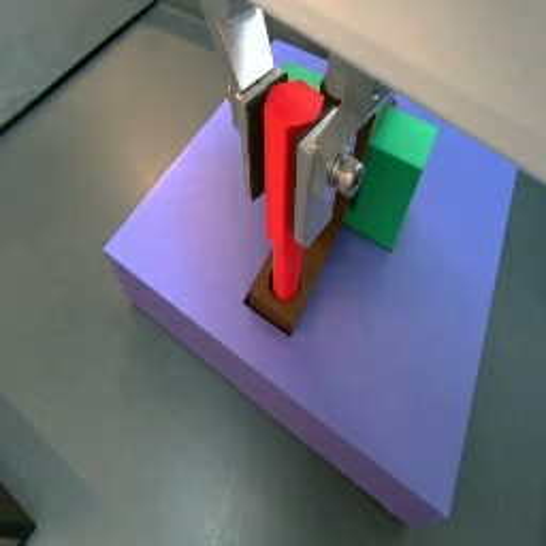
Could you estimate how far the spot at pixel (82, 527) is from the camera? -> 20.0 centimetres
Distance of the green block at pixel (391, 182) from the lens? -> 18.9 centimetres
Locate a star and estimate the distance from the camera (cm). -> The camera can't see the star from here.
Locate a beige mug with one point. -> I don't see the beige mug anywhere in the frame.
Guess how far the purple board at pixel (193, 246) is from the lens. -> 22.2 centimetres
